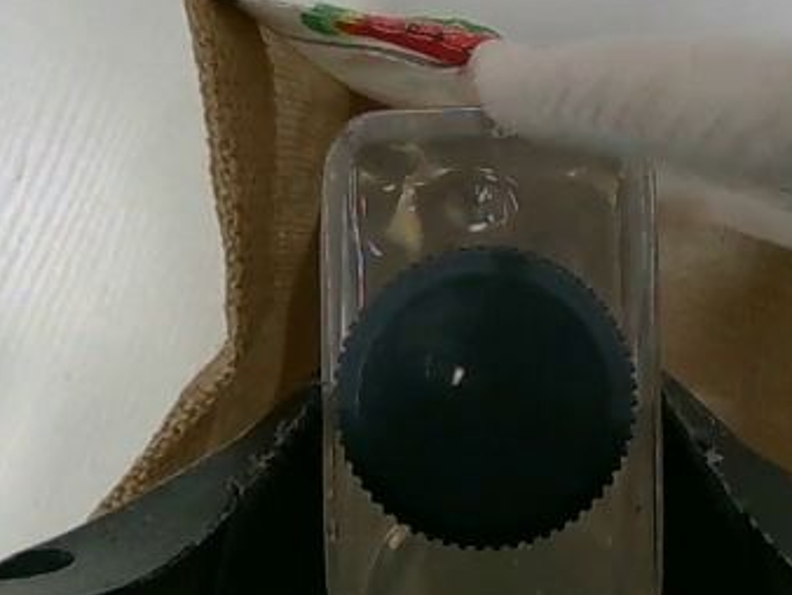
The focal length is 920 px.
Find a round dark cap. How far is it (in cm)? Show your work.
Location: (483, 378)
Edge pixels: (336, 398), (633, 398)
Span in pixels = 633 - 336 = 297 px
Physical span: about 3.3 cm
Depth = focal length * physical span / span in pixels = 920 * 3.3 / 297 = 10.2 cm
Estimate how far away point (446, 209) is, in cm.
12.1
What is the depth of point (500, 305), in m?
0.100
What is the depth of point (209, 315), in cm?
29.5
